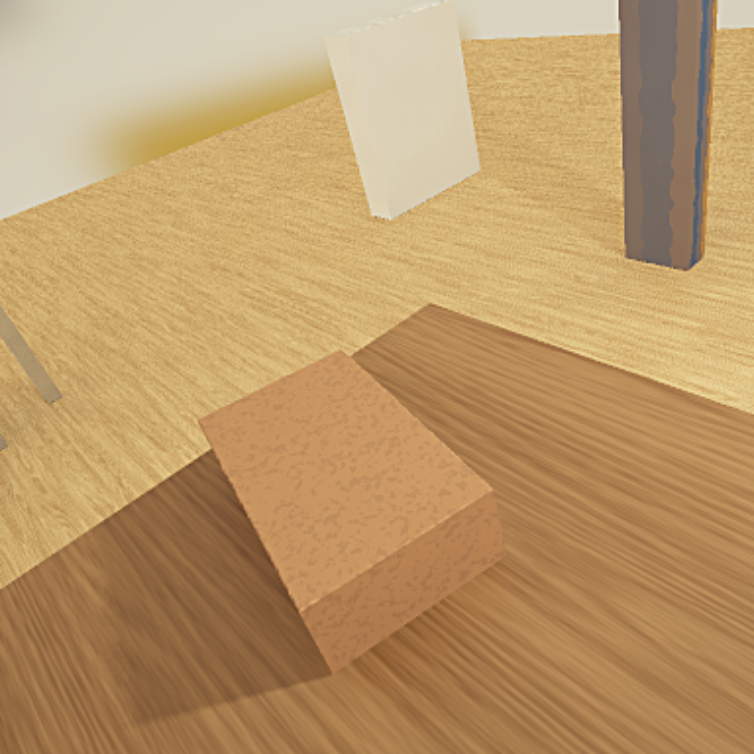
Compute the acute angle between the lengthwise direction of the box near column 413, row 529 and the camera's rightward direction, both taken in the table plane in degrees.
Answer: About 62 degrees.
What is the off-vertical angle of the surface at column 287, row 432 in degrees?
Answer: About 90 degrees.
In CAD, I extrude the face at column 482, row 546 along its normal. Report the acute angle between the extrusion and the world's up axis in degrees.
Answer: About 90 degrees.
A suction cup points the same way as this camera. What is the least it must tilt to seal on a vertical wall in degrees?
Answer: About 34 degrees.
